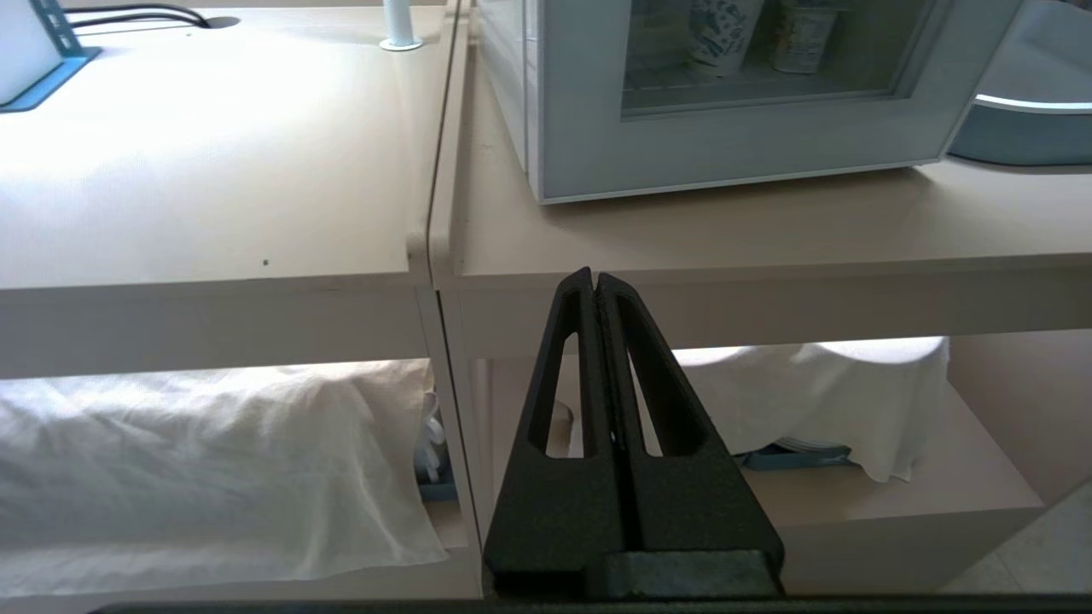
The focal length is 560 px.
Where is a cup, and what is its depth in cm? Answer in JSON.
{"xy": [722, 58], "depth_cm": 51.4}
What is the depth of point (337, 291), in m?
0.406
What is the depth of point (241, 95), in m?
0.615
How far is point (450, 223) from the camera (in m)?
0.397
